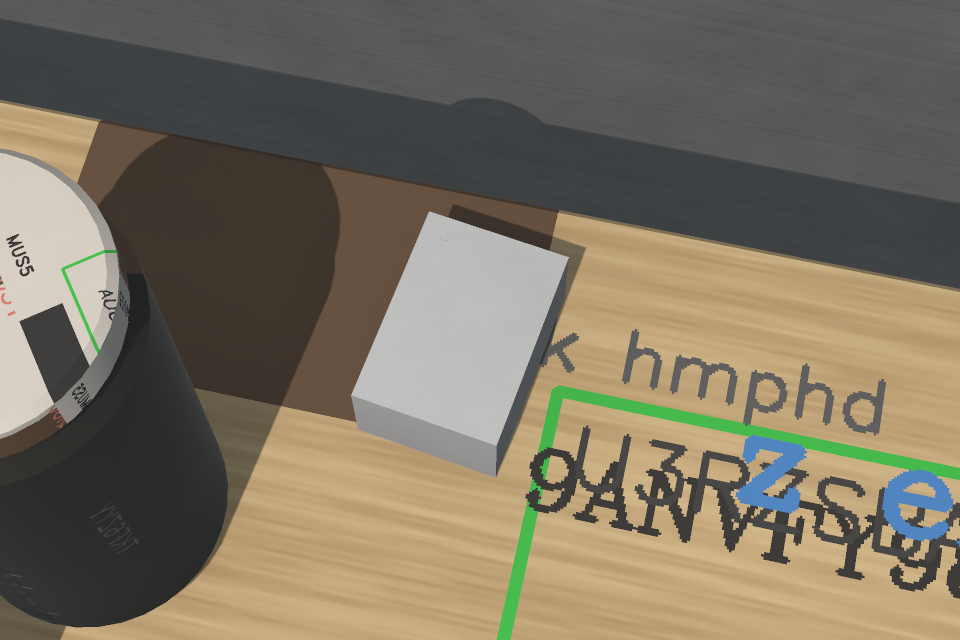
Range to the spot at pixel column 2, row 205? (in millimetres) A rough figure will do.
~339 mm
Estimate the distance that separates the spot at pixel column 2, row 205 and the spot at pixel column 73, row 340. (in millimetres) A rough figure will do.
~33 mm
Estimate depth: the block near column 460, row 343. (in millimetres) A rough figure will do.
~452 mm
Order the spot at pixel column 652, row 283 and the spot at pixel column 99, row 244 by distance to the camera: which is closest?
the spot at pixel column 99, row 244
